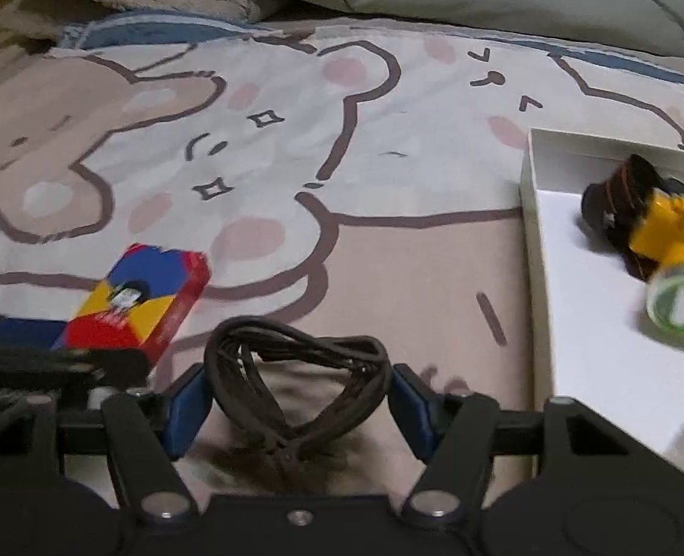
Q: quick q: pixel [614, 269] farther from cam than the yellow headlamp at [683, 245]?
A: Yep.
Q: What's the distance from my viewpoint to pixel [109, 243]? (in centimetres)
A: 29.5 centimetres.
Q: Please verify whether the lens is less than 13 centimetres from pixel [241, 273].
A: Nope.
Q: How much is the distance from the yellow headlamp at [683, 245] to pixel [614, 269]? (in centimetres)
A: 5.3 centimetres.
